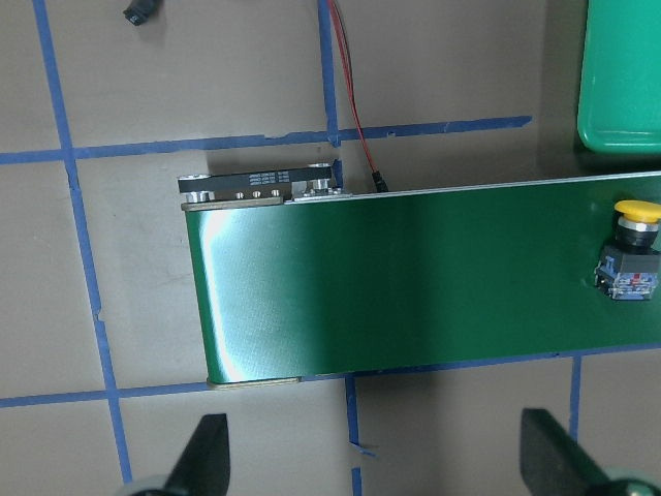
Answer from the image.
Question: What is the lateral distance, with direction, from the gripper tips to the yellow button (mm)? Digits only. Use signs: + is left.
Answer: -229

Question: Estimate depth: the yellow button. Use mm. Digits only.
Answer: 383

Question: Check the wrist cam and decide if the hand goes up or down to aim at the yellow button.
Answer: up

